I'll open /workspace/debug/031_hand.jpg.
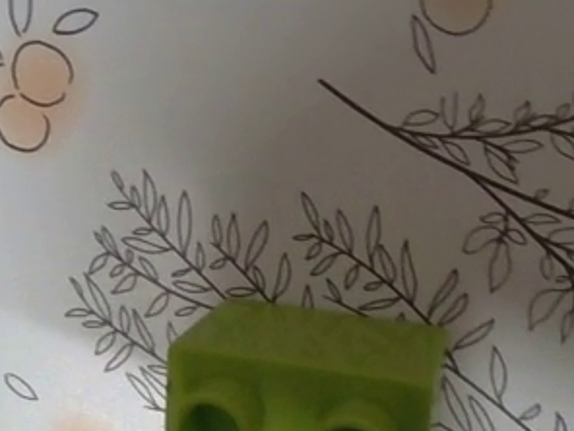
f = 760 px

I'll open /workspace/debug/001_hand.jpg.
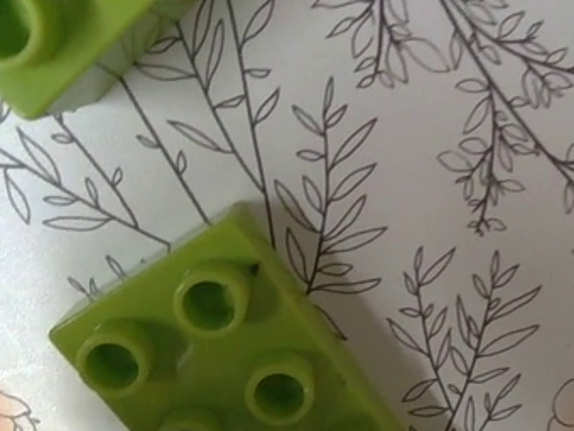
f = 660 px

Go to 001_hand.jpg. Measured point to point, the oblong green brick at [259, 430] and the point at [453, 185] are 46 millimeters apart.
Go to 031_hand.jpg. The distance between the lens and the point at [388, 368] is 87 millimeters.
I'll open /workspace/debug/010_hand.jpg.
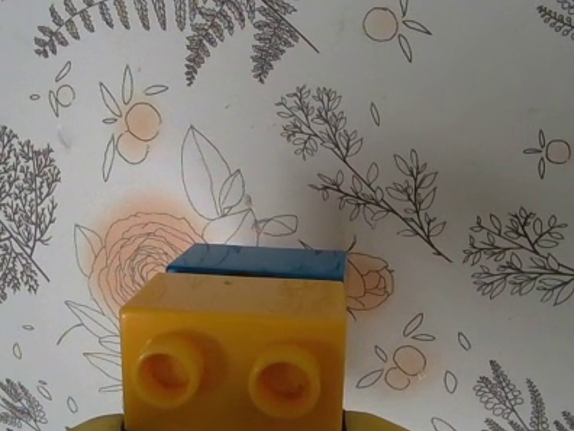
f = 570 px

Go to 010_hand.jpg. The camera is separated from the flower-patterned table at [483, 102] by 143 millimeters.
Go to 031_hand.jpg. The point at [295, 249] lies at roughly 105 millimeters from the camera.
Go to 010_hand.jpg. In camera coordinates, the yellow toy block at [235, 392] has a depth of 78 millimeters.
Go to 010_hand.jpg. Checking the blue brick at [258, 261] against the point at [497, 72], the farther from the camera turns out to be the point at [497, 72].
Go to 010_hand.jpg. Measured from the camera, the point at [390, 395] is 159 millimeters away.
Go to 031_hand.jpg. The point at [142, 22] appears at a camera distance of 105 millimeters.
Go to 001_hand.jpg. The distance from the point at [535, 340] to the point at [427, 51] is 49 millimeters.
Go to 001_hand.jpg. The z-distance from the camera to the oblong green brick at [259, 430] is 95 millimeters.
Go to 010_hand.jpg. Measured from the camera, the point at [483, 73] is 142 millimeters away.
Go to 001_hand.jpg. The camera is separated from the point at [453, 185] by 96 millimeters.
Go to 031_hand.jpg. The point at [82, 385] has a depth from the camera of 119 millimeters.
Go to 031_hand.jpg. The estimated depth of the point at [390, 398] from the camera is 84 millimeters.
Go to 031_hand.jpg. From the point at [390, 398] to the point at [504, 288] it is 24 millimeters.
